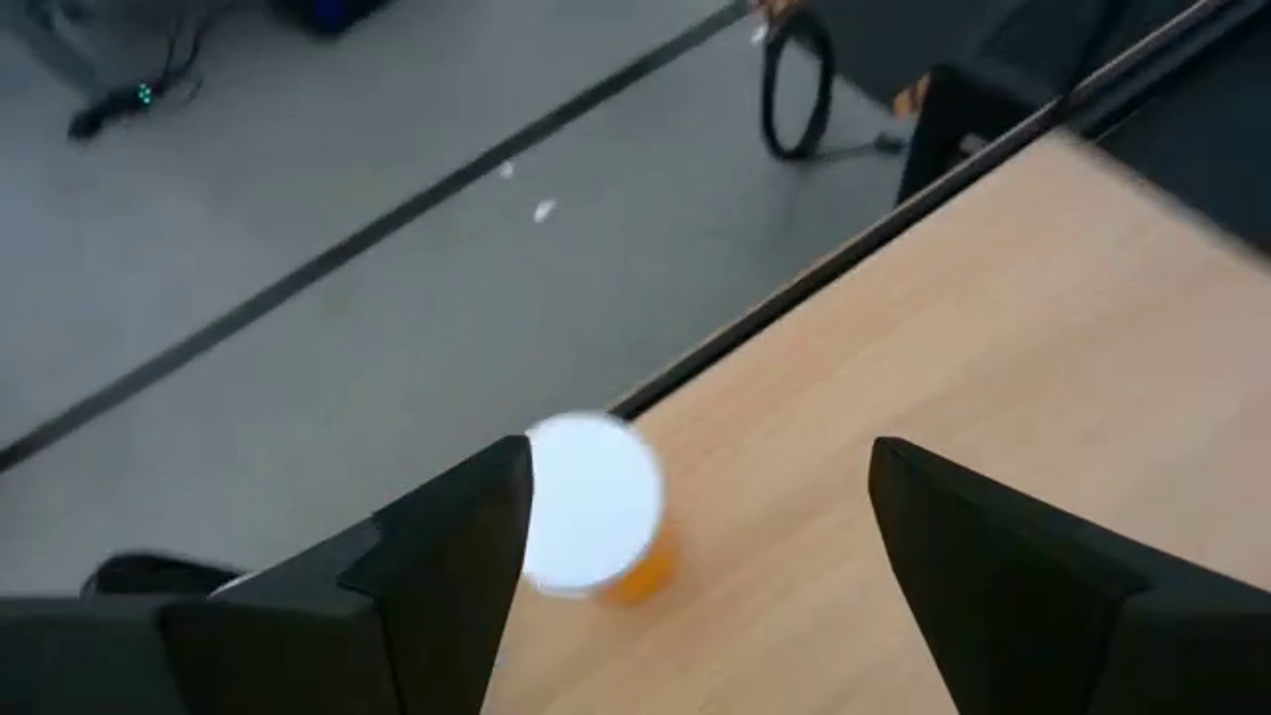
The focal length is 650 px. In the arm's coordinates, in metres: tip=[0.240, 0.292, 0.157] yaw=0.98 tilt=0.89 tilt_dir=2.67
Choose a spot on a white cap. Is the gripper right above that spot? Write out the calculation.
White cap: pixel (592, 509)
Where the gripper would land: (727, 600)
Error right in the image ≈ -0.030 m
Error up in the image ≈ 0.010 m
Image right, in the arm's axes = (cos(yaw), sin(yaw)) = (cos(0.98), sin(0.98)) = (0.557, 0.830)
Image up, in the arm's axes = (-sin(yaw), cos(yaw)) = (-0.830, 0.557)
Move = error right * image right + error up * image up = -0.030 * (0.557, 0.830) + 0.010 * (-0.830, 0.557) = (-0.025, -0.019) m
Goal = tip + move = (0.240, 0.292) + (-0.025, -0.019) = (0.215, 0.273) m
Length of the move = sqrt((-0.025)^2 + (-0.019)^2) = 0.031 m
Lined up (within 0.02 m)? 0.031 >= 0.02, so no
